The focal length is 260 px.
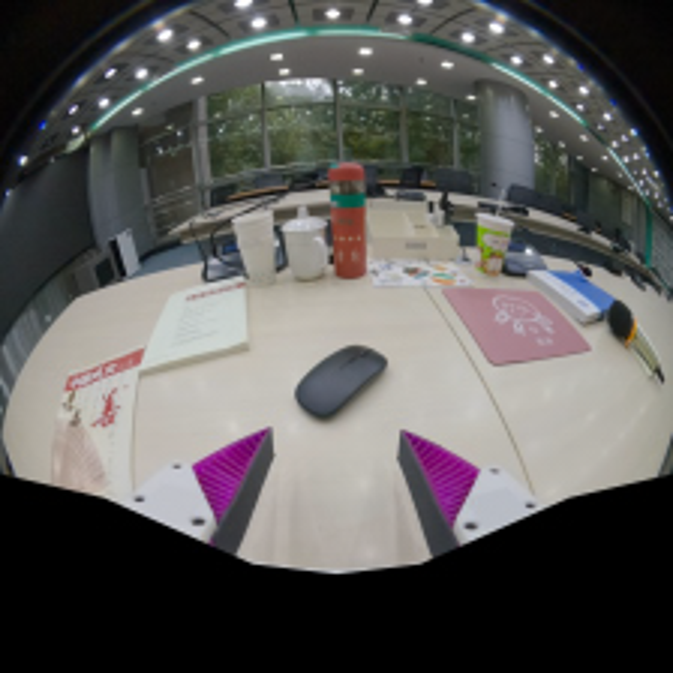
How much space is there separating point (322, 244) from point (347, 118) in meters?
5.243

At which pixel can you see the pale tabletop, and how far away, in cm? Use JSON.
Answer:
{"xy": [338, 497], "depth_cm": 18.5}

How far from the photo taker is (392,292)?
45.5 centimetres

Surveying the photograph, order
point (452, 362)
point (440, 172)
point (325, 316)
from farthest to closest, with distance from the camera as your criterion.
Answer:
point (440, 172), point (325, 316), point (452, 362)

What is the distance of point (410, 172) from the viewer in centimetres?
247.1

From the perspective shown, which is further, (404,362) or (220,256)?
(220,256)

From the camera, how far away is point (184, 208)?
4.146 meters

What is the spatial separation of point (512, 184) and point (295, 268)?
388.3 centimetres

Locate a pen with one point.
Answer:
[635, 341]

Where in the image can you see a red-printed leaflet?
(91, 416)

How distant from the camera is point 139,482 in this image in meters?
0.177

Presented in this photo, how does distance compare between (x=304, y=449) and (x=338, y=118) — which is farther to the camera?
(x=338, y=118)

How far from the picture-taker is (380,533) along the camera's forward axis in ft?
0.512

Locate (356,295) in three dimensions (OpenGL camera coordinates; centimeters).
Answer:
(3.3, 6.9, -45.3)

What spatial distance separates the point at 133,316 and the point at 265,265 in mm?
338

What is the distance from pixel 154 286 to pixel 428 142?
19.114 feet

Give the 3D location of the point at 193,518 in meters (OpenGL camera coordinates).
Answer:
(-0.048, -0.062, -0.061)

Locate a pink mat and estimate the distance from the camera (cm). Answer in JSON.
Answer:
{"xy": [518, 322], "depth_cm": 36.3}

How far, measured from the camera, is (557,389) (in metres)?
0.244

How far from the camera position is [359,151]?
423.6cm

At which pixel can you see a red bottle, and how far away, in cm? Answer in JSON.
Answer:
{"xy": [350, 220], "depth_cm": 44.2}

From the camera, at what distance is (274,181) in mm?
3722

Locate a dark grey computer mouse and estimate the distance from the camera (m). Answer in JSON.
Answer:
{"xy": [341, 380], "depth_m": 0.265}
